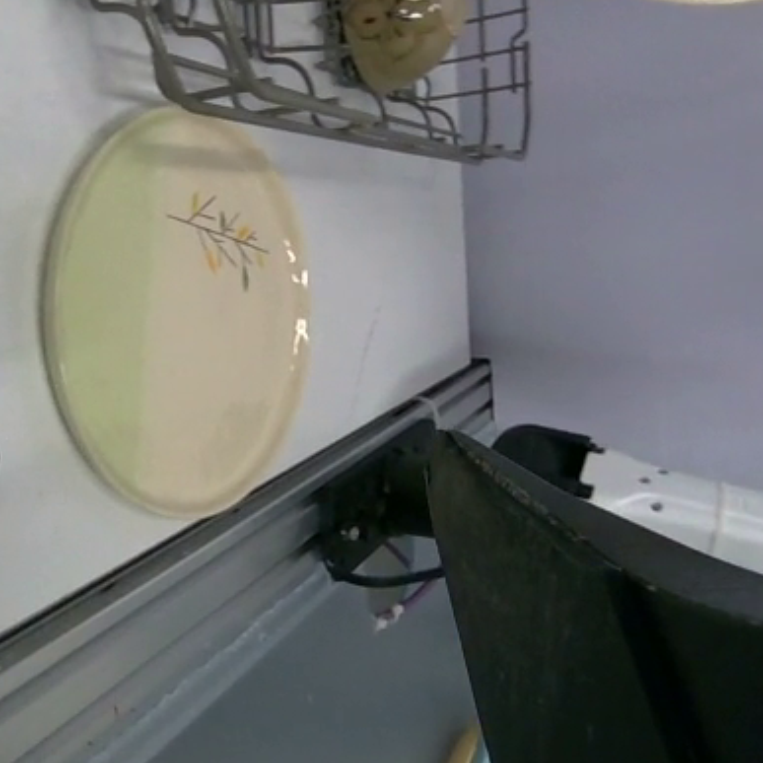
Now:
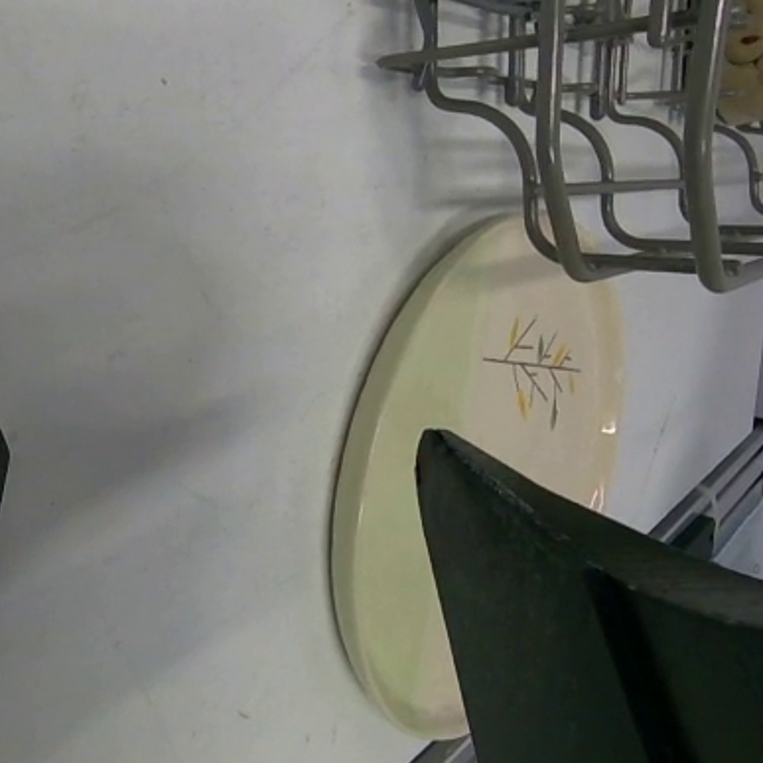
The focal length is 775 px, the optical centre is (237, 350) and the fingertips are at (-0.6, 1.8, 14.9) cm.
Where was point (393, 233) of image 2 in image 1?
[77, 106]
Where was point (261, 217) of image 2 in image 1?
out of view
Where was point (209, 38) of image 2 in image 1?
out of view
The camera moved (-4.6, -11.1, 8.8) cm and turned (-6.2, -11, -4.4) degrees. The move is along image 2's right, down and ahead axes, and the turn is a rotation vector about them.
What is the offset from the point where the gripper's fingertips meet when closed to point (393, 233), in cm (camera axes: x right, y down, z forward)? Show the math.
In image 1: (77, 106)
Lens distortion: small
Corrected for the turn = (77, 106) rotated by (6.2, 11, 4.4) degrees = (247, 9)
Shift in y = 9 - 233 = -224 px
Pixels from centre = 9 - 350 = -341 px
Depth = (focal length × move down - pixels from centre × move ahead) / shift = (775 × (-11.1) - (-341) × 8.8) / (-224) = (-8602.5 - (-3000.8)) / (-224) = -5601.7 / (-224) = 25.0 cm
Right of the camera = (x - centre x) × depth / focal length = (393 - 237) × 25.0 / 775 = 5.0 cm
Down from the camera = (y - centre y) × depth / focal length = (233 - 350) × 25.0 / 775 = -3.8 cm
Offset = (right, down, depth) - fingertips = (5.0, -3.8, 25.0) - (-0.6, 1.8, 14.9) = (5.6, -5.6, 10.1) cm
Between the fingers? no
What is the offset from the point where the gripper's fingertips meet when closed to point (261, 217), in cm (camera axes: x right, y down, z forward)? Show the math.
In image 1: out of view, so can't triangulate
Estimated depth ≈ 20.6 cm
Right of the camera = (x - centre x) × depth / focal length = (261 - 237) × 20.6 / 775 = 0.6 cm
Down from the camera = (y - centre y) × depth / focal length = (217 - 350) × 20.6 / 775 = -3.5 cm
Offset = (right, down, depth) - fingertips = (0.6, -3.5, 20.6) - (-0.6, 1.8, 14.9) = (1.2, -5.3, 5.7) cm
Between the fingers? no
